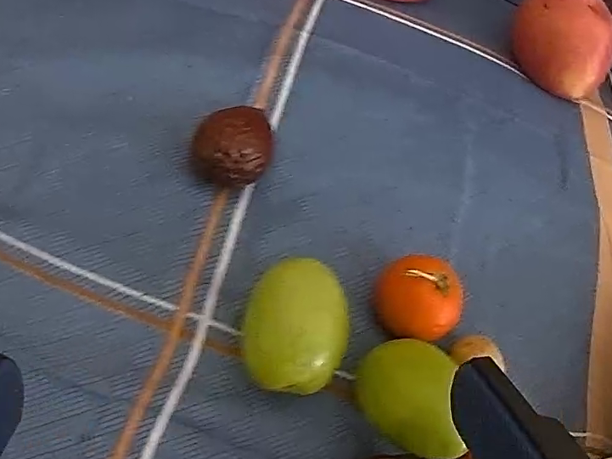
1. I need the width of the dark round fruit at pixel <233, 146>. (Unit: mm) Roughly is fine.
35
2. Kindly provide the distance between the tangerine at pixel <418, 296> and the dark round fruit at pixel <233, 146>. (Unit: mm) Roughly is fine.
94
